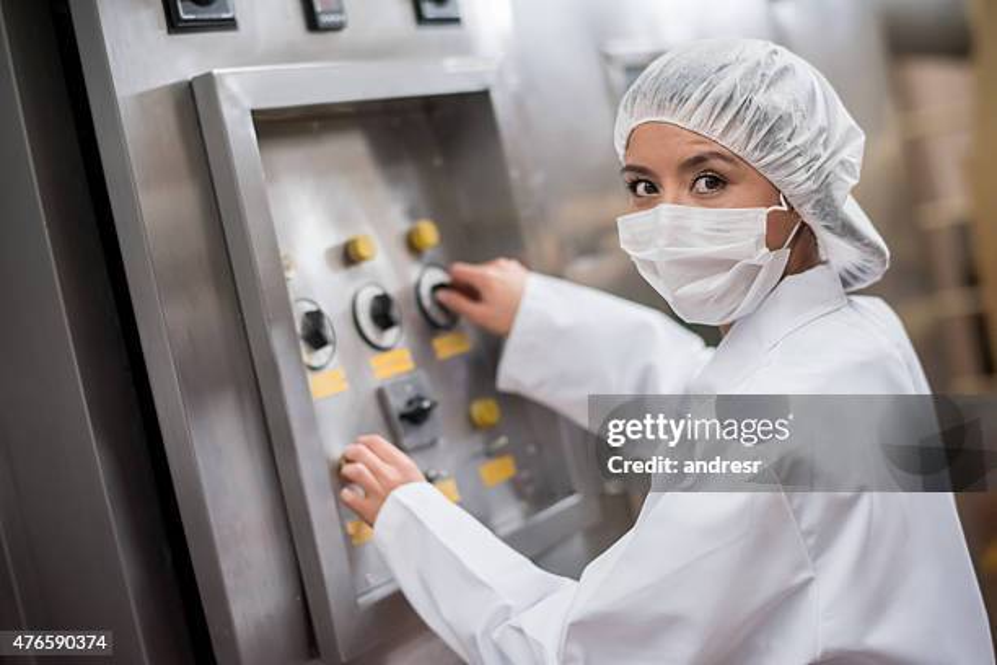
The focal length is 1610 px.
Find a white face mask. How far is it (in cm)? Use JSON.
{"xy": [706, 258], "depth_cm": 134.8}
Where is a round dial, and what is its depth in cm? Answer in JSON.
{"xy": [315, 333], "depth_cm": 147.1}
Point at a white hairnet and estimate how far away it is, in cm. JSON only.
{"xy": [768, 134], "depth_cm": 132.5}
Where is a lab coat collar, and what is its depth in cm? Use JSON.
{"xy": [771, 326], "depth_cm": 136.6}
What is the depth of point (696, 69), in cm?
133.7
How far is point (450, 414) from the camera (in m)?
1.61
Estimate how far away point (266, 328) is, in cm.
140.6
